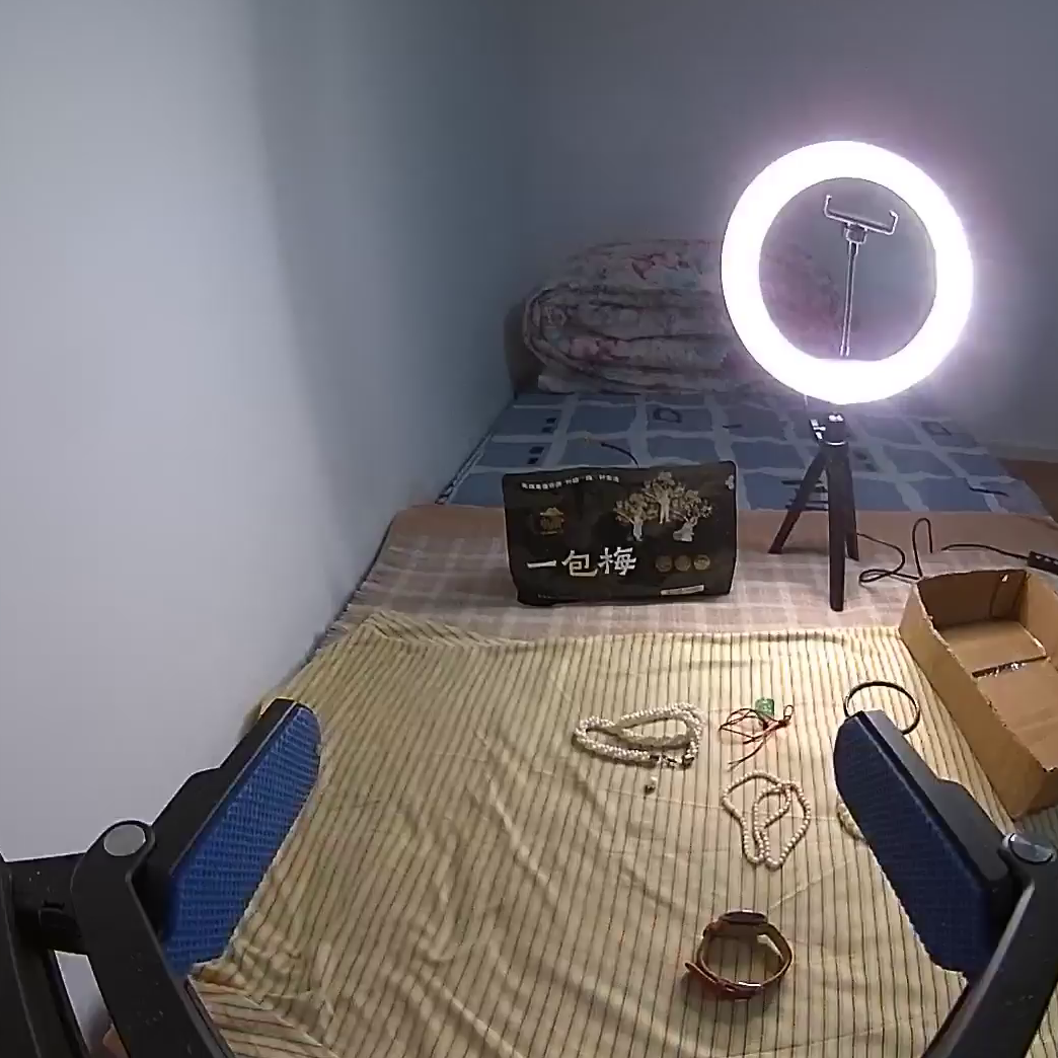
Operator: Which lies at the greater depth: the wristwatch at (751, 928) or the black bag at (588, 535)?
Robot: the black bag
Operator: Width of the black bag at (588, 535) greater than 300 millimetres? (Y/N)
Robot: N
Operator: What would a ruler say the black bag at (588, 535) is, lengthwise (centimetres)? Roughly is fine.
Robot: about 24 centimetres
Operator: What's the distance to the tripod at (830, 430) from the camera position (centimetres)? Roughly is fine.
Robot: about 61 centimetres
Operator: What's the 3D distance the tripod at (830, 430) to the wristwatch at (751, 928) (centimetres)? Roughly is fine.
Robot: about 48 centimetres
